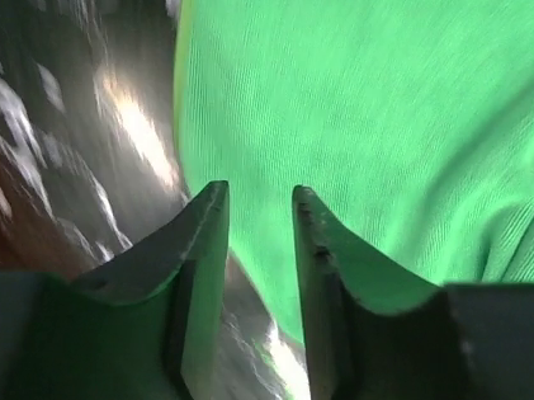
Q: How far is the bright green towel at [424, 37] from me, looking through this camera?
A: I'd say 21.2 cm.
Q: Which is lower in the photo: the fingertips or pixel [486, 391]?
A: Pixel [486, 391] is lower in the photo.
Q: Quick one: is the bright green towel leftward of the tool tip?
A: no
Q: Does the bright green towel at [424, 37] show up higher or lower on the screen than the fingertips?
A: In the frame, the bright green towel at [424, 37] appears higher than the fingertips.
